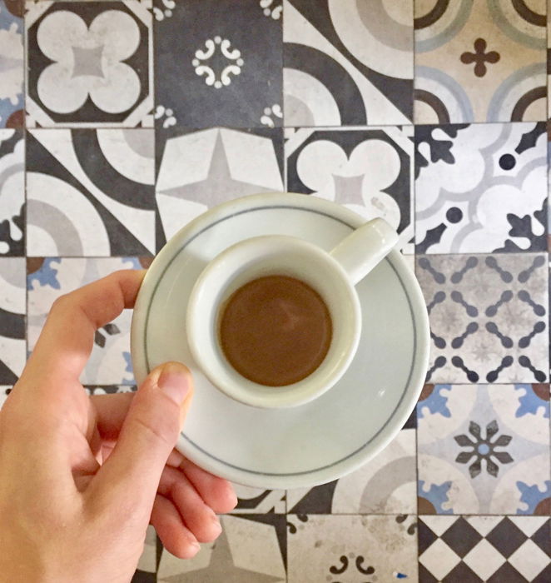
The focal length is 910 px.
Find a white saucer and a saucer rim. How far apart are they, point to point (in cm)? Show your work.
White saucer: pixel (310, 423), depth ≈ 36.3 cm
Saucer rim: pixel (410, 382), depth ≈ 35.5 cm
Difference across the image ≈ 4.2 cm
Depth difference = 36.3 - 35.5 = 0.8 cm
Distance = sqrt(difference across the image^2 + depth difference^2) = sqrt(4.2^2 + 0.8^2) = 4.3 cm
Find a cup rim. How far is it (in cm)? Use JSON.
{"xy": [237, 380], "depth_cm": 34.8}
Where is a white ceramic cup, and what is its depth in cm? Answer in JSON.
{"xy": [298, 266], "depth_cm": 35.2}
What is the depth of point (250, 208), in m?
0.354
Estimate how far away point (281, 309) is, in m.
0.367
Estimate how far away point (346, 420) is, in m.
0.361
